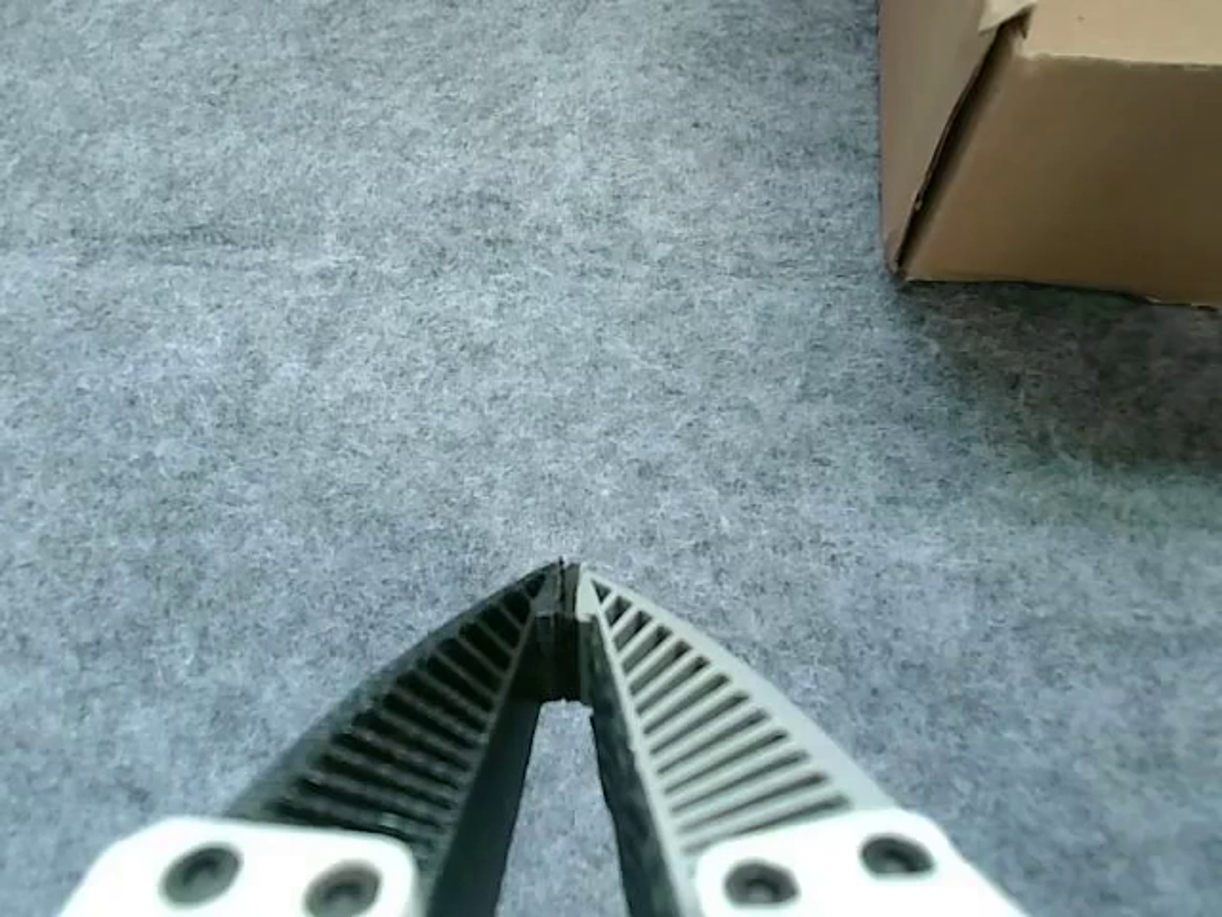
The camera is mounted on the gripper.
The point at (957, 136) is 4 cm above the table.
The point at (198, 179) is 0 cm above the table.
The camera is 16 cm above the table.
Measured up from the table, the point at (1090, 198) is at 3 cm.
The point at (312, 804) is 7 cm above the table.
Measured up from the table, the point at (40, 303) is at 0 cm.
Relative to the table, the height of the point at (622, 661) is 5 cm.
